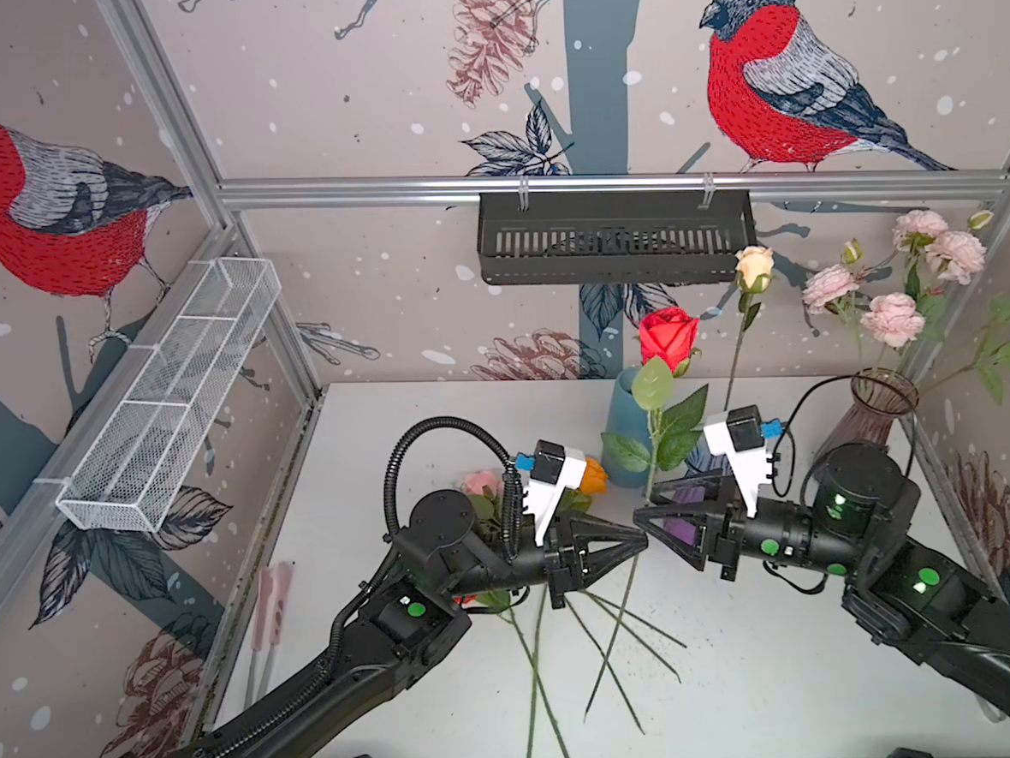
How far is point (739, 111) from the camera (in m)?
0.918
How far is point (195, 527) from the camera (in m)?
0.932
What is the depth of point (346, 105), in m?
0.896
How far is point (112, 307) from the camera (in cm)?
78.0
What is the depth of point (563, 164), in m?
0.974
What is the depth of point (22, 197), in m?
0.659
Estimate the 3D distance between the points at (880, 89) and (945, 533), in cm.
69.4
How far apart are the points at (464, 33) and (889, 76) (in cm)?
59.4
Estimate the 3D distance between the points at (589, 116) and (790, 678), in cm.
86.1
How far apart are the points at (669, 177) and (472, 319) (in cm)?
44.4
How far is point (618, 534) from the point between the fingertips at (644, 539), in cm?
3.2
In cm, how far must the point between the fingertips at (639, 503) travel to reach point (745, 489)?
10.9
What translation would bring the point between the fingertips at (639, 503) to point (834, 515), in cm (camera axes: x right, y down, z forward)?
14.7, -0.1, -10.7
